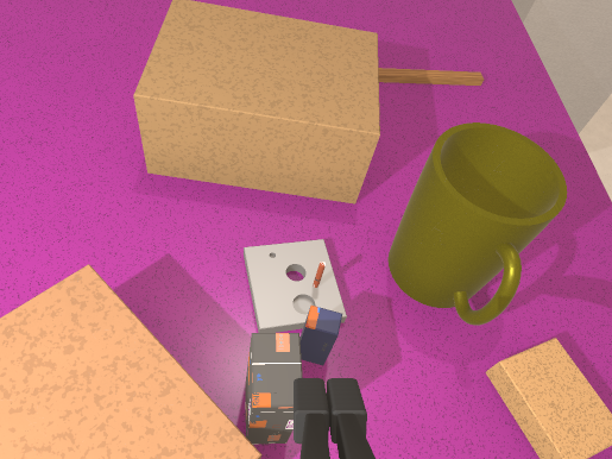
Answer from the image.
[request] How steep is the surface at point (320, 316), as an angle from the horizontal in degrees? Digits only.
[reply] 0
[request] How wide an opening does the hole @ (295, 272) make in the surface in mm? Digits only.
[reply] 15
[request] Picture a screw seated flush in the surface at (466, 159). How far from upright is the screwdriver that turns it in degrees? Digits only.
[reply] 89
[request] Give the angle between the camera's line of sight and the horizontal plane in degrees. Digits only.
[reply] 52
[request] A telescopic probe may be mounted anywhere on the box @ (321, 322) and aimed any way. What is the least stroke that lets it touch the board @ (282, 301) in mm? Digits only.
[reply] 7
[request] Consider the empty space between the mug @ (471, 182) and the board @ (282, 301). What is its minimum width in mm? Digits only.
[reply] 49
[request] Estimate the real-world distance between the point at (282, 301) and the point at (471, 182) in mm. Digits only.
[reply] 166
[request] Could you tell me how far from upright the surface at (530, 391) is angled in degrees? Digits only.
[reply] 90
